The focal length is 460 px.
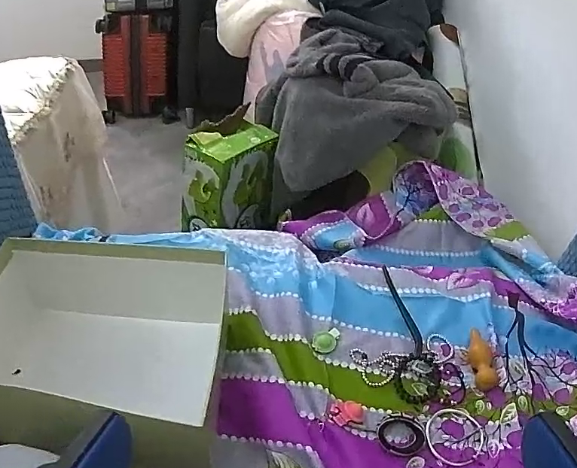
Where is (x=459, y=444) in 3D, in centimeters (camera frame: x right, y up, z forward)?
(16.9, -20.9, 40.6)

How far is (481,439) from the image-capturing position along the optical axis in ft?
1.337

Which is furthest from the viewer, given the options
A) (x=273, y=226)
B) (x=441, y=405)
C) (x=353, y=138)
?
(x=273, y=226)

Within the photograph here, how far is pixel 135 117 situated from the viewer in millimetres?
1738

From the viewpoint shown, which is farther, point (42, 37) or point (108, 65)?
point (42, 37)

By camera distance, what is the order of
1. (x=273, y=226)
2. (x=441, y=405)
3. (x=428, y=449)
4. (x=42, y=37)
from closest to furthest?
(x=428, y=449) < (x=441, y=405) < (x=273, y=226) < (x=42, y=37)

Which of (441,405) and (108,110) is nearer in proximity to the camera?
(441,405)

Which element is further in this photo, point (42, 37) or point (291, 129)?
point (42, 37)

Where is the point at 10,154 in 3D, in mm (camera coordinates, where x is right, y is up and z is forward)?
(-336, 103, 483)

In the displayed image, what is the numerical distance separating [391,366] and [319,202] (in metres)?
0.494

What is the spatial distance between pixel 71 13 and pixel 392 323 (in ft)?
7.221

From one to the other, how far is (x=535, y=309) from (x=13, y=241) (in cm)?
65.5

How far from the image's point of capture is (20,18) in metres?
1.868

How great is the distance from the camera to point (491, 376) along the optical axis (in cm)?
45.6

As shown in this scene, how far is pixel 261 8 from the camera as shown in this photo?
43.88 inches

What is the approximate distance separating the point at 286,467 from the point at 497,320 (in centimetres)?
33.9

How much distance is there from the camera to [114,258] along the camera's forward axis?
0.431 meters

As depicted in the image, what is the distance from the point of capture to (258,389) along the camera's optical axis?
41.0 centimetres

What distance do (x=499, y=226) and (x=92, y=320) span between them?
61.2 cm

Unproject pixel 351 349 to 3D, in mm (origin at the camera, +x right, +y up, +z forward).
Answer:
(67, -124, 485)

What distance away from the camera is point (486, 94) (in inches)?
36.96

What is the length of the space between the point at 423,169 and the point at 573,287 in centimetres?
35.2

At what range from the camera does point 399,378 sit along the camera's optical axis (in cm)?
45.3
